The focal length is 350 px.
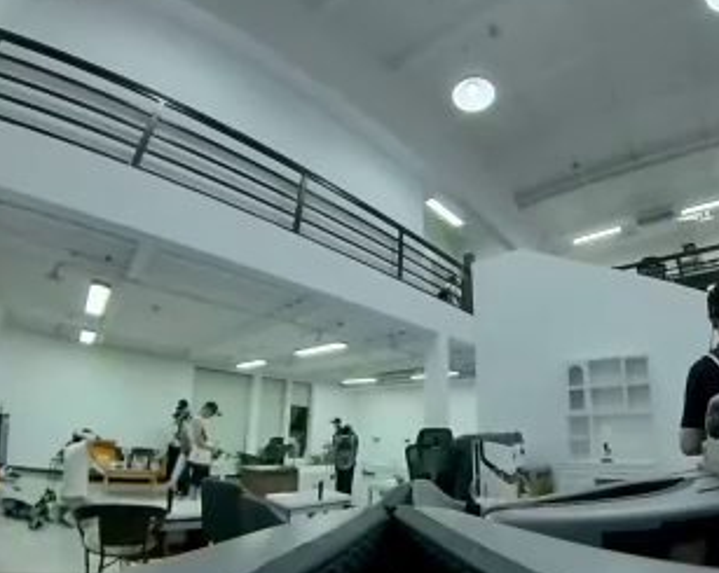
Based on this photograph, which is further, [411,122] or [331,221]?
[411,122]

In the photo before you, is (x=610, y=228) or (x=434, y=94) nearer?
(x=434, y=94)

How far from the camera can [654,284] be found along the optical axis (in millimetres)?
3647

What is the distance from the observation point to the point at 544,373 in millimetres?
4320

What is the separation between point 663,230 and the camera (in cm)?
715.9

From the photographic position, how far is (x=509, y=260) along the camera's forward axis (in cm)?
537.8

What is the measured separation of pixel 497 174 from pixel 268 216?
18.187 feet

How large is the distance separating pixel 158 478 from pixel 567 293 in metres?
7.81

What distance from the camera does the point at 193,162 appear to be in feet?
10.54

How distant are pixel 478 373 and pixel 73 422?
284.41 inches

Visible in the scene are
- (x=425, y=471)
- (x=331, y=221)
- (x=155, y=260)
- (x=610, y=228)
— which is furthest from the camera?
(x=610, y=228)

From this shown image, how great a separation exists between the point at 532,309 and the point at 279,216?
3681 millimetres

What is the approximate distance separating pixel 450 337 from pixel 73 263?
5.01 metres

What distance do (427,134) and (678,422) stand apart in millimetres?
5592

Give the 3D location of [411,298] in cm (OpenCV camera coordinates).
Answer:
(67.7, 14.7, 461.7)

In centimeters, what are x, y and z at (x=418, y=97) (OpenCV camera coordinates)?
(94.9, -325.8, 570.6)

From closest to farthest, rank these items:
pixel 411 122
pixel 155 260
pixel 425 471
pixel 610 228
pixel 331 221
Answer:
1. pixel 425 471
2. pixel 155 260
3. pixel 331 221
4. pixel 411 122
5. pixel 610 228

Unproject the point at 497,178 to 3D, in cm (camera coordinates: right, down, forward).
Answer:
(302.1, -244.9, 744.0)

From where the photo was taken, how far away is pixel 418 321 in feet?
15.16

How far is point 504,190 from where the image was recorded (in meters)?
7.67

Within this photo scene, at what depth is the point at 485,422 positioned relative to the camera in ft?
15.36

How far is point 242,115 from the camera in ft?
12.18

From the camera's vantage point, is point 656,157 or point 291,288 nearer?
point 291,288
